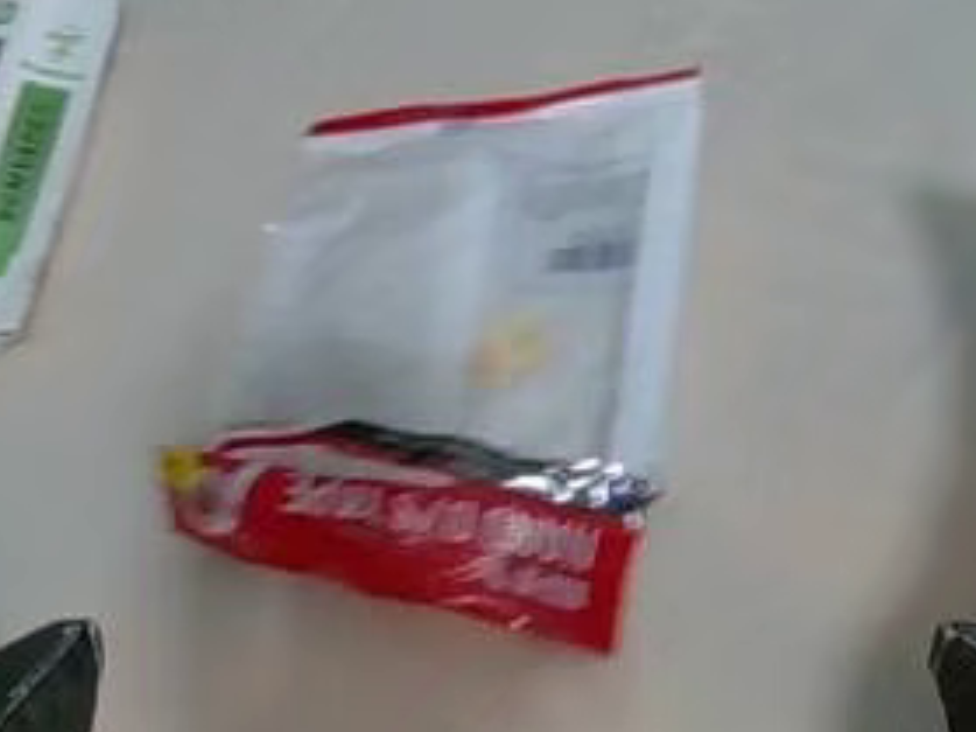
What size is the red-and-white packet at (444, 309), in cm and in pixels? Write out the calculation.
True span ≈ 12.5 cm
Opposite edges: (267, 264), (667, 367)
Span in the image = √((667 - 267)² + (367 - 264)²) = 413 px
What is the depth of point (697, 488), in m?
0.36
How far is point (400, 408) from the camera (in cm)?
39.1
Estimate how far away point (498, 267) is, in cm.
40.9
